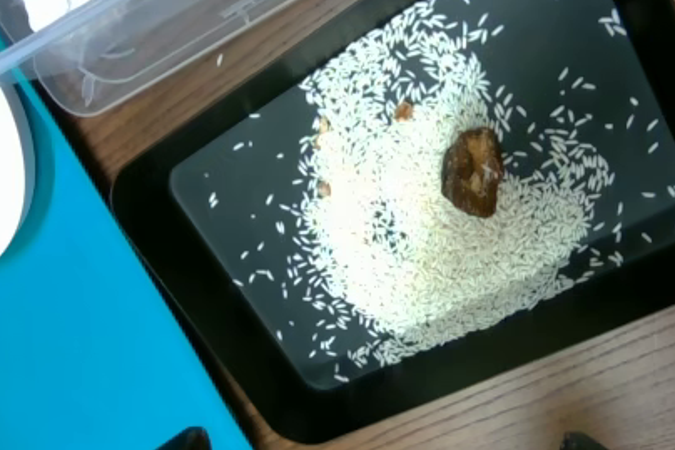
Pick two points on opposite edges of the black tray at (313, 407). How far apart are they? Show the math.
Physical span ≈ 19.8 cm
Edges: (354, 7), (500, 372)
Apparent span = √((500 − 354)² + (372 − 7)²) = 393 px
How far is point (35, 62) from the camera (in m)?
0.28
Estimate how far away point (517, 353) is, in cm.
28.9
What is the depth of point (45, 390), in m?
0.39
